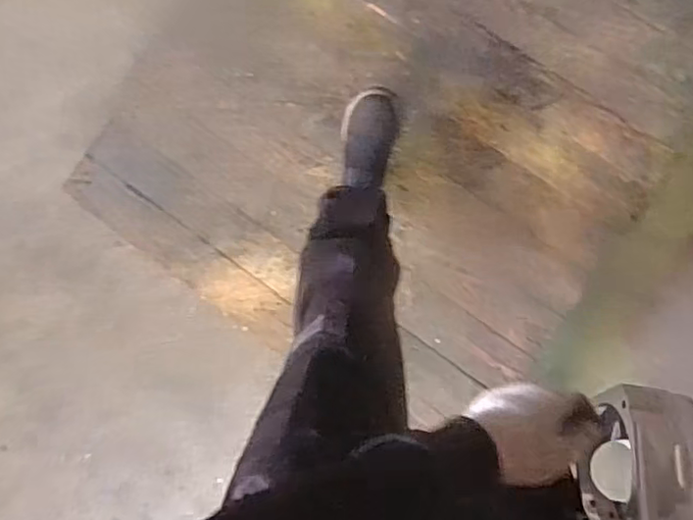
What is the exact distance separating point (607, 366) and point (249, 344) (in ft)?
2.705

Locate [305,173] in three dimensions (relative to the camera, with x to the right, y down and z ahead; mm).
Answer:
(-75, -181, 1289)

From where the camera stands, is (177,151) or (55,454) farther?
(55,454)

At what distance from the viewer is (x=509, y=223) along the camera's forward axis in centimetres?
122.2

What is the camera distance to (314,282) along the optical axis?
84.7cm

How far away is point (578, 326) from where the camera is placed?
1349mm

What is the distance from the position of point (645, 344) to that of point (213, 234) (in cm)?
96.3

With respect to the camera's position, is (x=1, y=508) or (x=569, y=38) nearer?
(x=569, y=38)

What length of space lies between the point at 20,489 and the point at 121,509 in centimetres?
23.9

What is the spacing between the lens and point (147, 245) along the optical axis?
4.587 feet

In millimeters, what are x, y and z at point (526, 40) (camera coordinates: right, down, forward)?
(384, -462, 1235)

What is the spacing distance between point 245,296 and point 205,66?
495 millimetres

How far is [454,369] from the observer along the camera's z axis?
4.049 feet

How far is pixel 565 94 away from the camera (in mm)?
1189

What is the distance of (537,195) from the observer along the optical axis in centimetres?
120.4

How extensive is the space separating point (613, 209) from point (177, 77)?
94.7cm

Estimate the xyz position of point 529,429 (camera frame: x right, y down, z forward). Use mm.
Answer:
(152, 137, 498)

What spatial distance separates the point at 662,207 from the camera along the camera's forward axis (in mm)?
1272

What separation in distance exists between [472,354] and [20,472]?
108.3 cm

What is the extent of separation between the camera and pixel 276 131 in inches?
52.94

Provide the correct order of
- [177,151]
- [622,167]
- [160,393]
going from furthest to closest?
[160,393]
[177,151]
[622,167]

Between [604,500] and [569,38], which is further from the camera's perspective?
[569,38]

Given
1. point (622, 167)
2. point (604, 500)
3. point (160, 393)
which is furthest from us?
point (160, 393)
